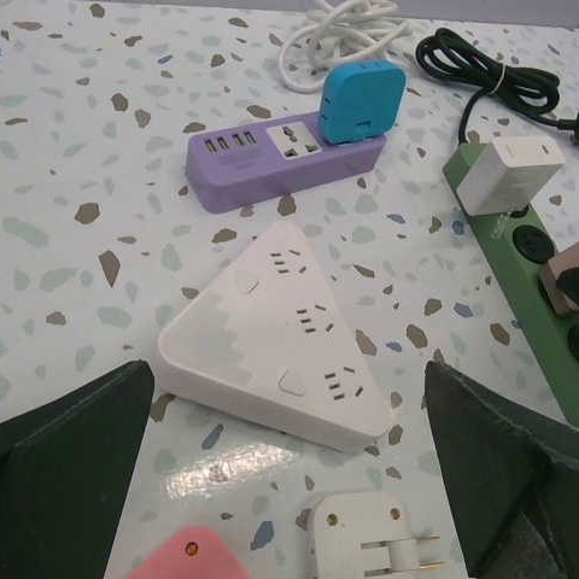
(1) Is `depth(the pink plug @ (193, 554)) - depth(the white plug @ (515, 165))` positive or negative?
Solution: negative
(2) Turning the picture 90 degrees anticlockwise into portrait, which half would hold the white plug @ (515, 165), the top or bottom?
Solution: top
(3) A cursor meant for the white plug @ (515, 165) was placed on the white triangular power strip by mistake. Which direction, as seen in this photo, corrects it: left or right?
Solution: right
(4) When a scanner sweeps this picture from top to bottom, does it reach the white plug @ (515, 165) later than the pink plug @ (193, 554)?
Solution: no
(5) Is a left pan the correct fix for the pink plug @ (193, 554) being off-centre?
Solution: yes
